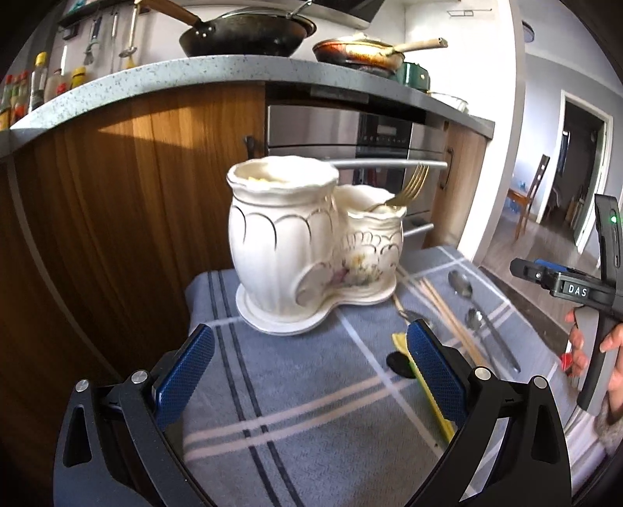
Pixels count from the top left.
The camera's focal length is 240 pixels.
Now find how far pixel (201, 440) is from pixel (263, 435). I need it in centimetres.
5.0 centimetres.
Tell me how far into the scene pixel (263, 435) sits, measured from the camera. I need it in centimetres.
14.5 centimetres.
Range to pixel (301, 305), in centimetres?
20.2 centimetres.
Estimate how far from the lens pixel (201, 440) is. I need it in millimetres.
132 millimetres.
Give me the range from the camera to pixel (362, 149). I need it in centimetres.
48.0 centimetres.
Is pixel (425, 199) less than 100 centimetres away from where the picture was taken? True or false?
True.
